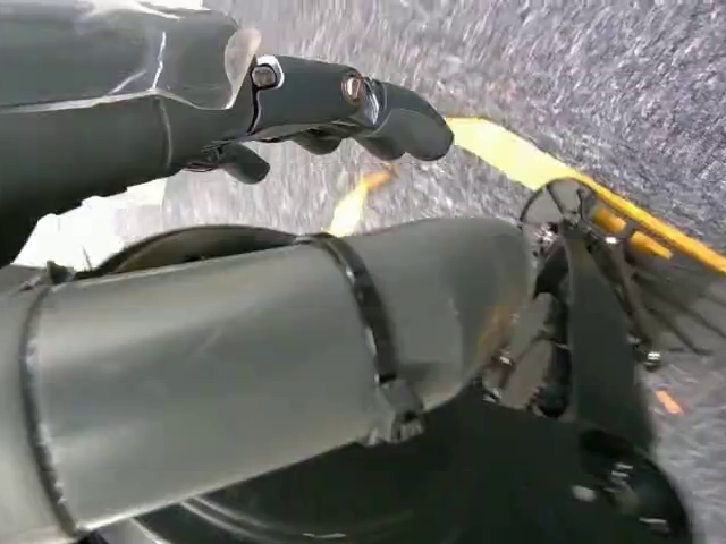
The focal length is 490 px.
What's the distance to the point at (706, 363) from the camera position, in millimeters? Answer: ~464 millimeters.
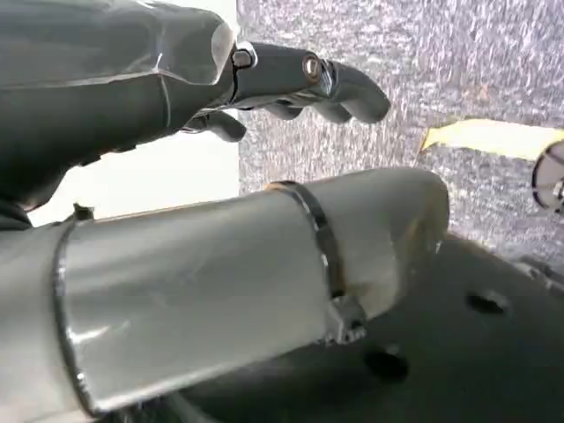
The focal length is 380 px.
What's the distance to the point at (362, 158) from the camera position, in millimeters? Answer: ~674 millimeters.
